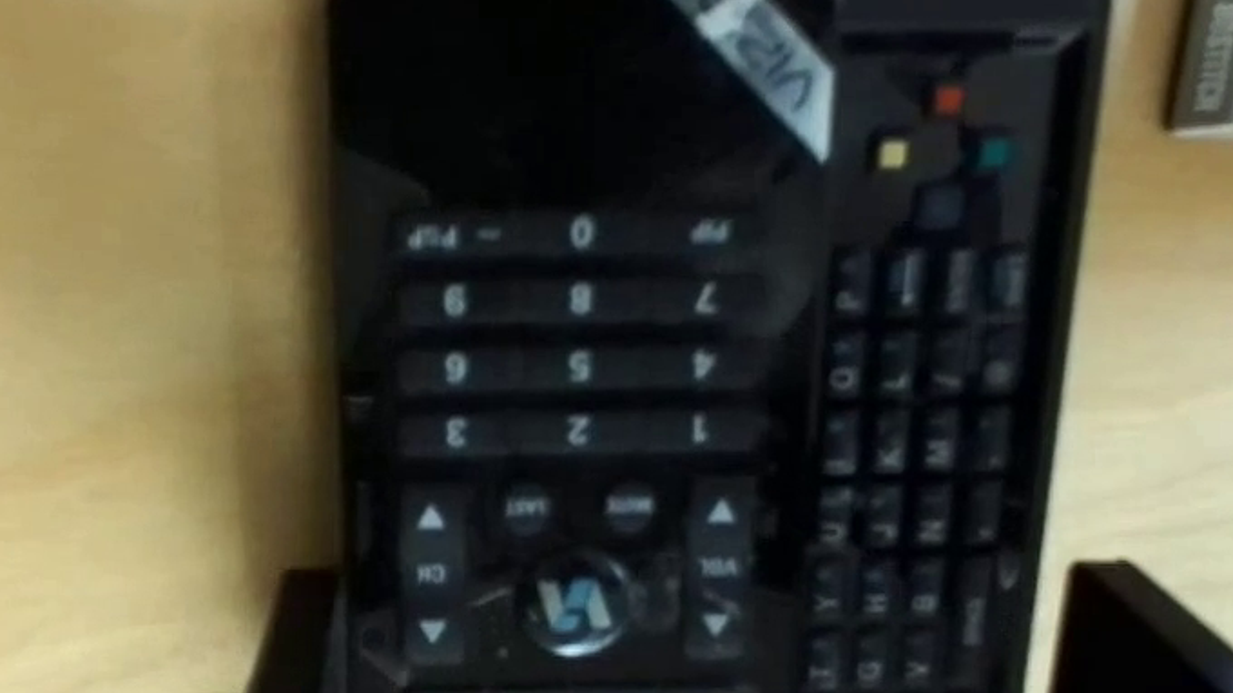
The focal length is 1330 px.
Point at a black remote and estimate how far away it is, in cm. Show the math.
Position in the image: (711, 173)
Opposite edges: (341, 430), (1050, 442)
Span in pixels = sqrt((1050 - 341)**2 + (442 - 430)**2) = 709 px
Actual span ~ 8.5 cm
Depth = focal length * actual span / span in pixels = 1330 * 8.5 / 709 = 15.9 cm
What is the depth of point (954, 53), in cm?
14.6
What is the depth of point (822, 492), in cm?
15.7
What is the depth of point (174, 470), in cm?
15.4
